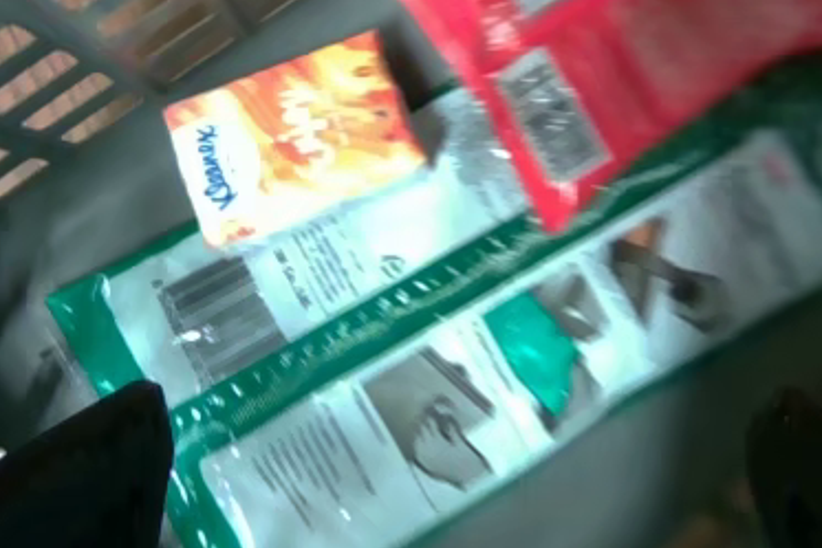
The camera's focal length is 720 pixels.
> How far into the scene is the barcode at 565,139, counting from the camera (inches)? Digits only.
9.4
> How far does the barcode at 565,139 extend at its longest (inches)? Digits only.
1.7
> the barcode at 565,139, width
Use inches. Digits only.
0.8
> distance the barcode at 565,139 and the pale green packet at 408,403
Use inches. Digits only.
4.2
